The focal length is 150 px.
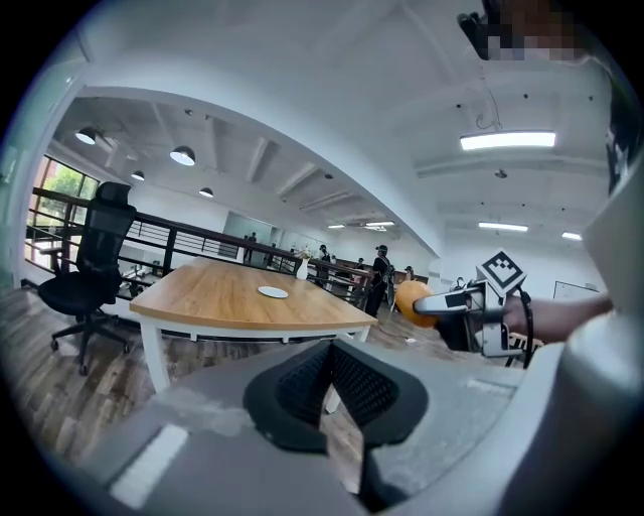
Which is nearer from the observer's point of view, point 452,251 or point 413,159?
point 413,159

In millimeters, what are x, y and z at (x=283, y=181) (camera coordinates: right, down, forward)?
(-1558, -2976, 5251)

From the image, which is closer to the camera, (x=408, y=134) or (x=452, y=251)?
(x=408, y=134)

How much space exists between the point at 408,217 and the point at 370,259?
317.5 cm

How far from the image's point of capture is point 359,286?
2477mm

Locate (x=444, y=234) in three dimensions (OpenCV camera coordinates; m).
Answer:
(4.126, -0.911, 4.413)

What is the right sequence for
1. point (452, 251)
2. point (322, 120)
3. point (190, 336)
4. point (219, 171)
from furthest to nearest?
point (219, 171) → point (452, 251) → point (322, 120) → point (190, 336)

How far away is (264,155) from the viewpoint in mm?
3897

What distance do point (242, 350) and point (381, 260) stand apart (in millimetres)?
2649

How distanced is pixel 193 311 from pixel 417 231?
367.7 centimetres

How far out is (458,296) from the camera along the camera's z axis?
0.17 meters

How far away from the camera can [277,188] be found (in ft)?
19.21

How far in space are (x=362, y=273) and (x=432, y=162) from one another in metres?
2.82

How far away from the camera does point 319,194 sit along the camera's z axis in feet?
17.47

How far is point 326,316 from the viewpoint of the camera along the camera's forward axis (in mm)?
648

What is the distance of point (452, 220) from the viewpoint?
13.231ft

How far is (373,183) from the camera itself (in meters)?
2.11

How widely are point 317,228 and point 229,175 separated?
13.956ft

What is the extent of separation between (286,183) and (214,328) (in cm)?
599.8

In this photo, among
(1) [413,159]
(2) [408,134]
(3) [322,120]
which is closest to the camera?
(3) [322,120]

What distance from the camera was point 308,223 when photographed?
635.4 centimetres

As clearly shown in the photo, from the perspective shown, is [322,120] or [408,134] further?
[408,134]

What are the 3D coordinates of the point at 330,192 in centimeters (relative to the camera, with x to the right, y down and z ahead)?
(20.9, -237.5, 505.5)
